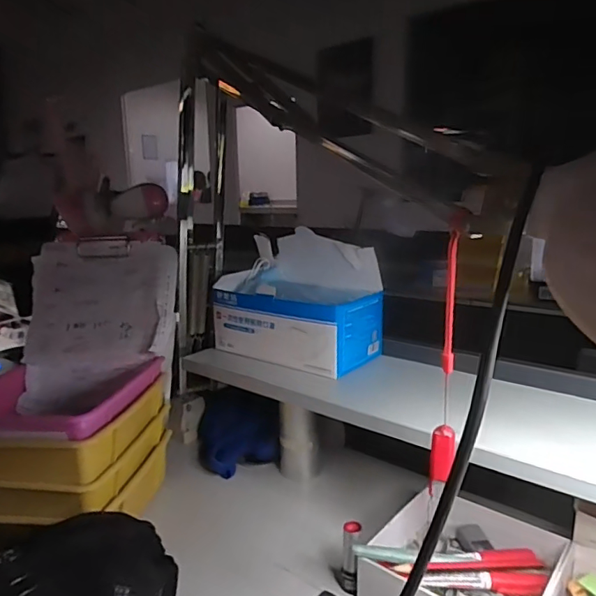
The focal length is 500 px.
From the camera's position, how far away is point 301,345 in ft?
1.84

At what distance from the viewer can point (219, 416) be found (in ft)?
2.25

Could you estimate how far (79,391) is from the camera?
0.57 metres

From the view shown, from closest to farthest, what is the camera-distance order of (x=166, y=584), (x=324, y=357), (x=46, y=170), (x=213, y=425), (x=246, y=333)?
(x=166, y=584) < (x=324, y=357) < (x=246, y=333) < (x=213, y=425) < (x=46, y=170)

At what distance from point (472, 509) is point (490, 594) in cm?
8.5

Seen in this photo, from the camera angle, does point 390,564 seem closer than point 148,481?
Yes

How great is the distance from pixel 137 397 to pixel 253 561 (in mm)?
213

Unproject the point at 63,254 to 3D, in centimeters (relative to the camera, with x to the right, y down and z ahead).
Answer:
(-27.8, -5.2, 59.1)

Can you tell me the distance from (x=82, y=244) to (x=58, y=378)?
159mm

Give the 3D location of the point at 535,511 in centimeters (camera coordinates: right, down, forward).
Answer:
(25.1, 22.5, 52.8)

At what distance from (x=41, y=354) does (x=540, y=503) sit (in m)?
0.57

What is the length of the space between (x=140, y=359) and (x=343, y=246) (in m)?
0.27

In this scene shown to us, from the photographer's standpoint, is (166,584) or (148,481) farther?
(148,481)

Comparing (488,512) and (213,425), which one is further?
(213,425)

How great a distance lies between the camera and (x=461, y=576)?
407 mm

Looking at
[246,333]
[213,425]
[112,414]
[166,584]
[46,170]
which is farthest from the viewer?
[46,170]

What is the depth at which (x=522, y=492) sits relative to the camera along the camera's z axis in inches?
21.24

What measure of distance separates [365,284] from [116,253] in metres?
0.30

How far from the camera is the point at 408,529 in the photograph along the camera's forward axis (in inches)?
18.71

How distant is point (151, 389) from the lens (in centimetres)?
54.1

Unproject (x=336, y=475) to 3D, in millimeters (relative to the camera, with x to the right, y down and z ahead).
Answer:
(46, 216, 607)

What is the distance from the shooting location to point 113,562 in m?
0.38

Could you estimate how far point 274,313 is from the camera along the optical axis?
0.56 m
